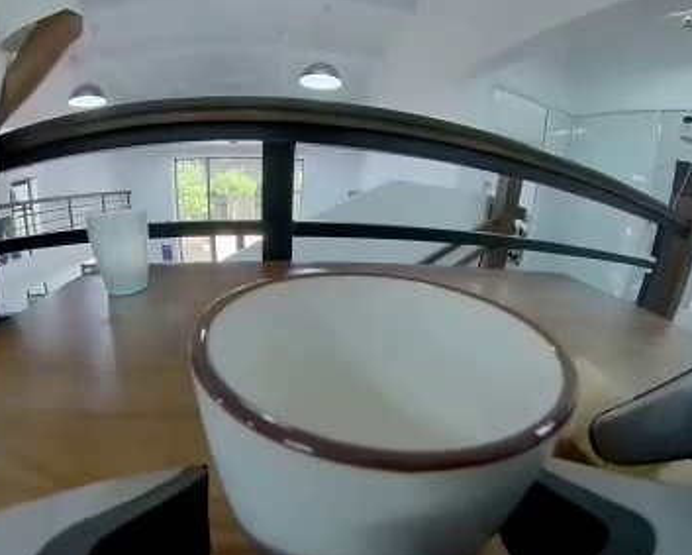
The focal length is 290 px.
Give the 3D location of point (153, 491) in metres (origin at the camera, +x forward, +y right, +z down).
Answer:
(0.067, -0.060, 0.063)

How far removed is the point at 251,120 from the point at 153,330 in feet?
1.326

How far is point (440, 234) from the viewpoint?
644mm

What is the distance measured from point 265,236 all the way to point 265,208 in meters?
0.051

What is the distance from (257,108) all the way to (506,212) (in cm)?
220.0

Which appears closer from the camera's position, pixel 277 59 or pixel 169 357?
pixel 169 357

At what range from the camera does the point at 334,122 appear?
51.9 centimetres

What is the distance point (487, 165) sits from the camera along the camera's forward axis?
60.9cm

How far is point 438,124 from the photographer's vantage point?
21.96 inches

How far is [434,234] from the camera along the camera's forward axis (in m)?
0.641

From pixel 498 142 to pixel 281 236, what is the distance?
1.650 ft

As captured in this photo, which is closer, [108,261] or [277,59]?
[108,261]

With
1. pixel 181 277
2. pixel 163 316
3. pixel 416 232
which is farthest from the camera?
pixel 416 232

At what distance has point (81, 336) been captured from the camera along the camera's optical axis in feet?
0.730

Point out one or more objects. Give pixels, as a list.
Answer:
- cup (381, 418)

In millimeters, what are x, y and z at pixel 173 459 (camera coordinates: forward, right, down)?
(117, -86, 87)

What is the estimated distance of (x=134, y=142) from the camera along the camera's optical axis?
462 millimetres

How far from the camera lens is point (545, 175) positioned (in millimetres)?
640
